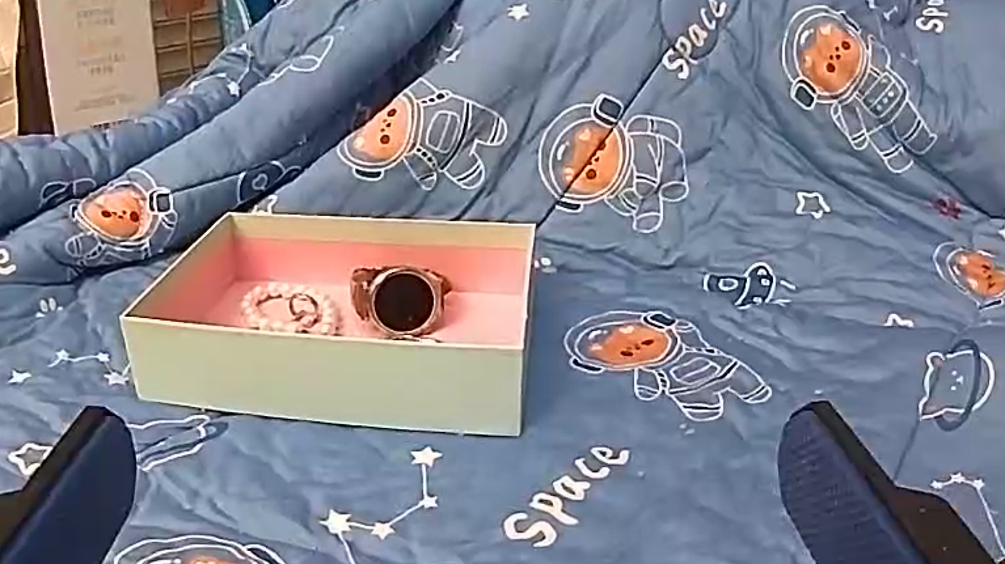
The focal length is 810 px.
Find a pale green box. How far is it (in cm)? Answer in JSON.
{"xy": [326, 374], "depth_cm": 36.2}
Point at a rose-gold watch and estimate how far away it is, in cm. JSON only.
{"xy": [401, 302], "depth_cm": 45.0}
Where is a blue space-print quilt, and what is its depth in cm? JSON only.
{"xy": [720, 486], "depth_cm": 31.3}
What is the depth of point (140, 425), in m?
0.359
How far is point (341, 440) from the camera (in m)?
0.357
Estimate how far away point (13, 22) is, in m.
1.253
